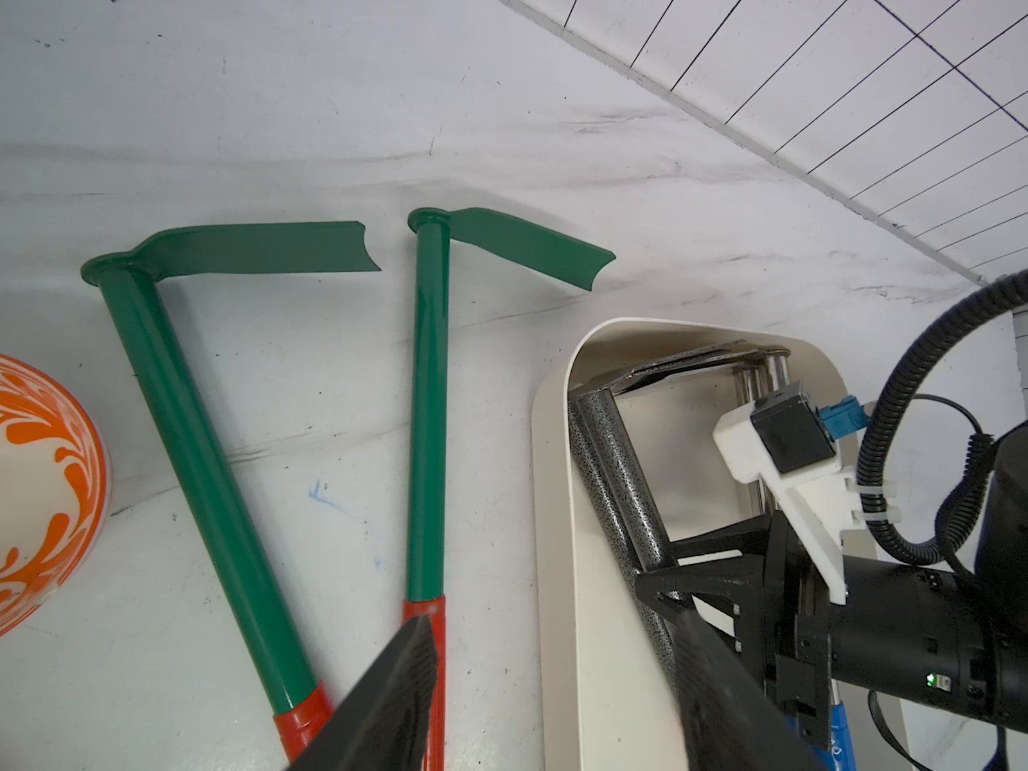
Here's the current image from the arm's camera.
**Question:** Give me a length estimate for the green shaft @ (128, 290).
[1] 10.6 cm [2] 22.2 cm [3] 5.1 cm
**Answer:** [2] 22.2 cm

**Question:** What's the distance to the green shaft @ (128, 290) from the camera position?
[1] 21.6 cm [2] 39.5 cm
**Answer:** [1] 21.6 cm

